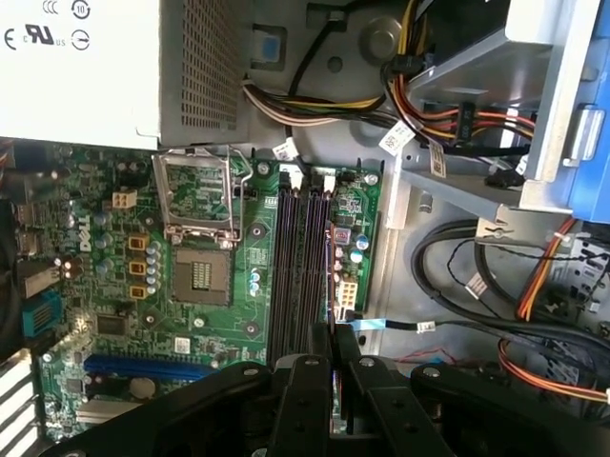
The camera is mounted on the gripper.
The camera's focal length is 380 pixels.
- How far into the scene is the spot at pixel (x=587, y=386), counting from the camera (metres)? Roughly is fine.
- ~0.24 m.
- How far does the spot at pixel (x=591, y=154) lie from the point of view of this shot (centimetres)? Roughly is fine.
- ~10 cm.
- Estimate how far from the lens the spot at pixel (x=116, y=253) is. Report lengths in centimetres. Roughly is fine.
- ~27 cm.
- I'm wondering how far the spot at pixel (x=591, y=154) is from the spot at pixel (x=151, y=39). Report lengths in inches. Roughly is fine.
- ~5 in.
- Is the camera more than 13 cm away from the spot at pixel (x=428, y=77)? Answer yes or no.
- Yes.
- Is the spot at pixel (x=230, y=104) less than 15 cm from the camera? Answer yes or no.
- No.
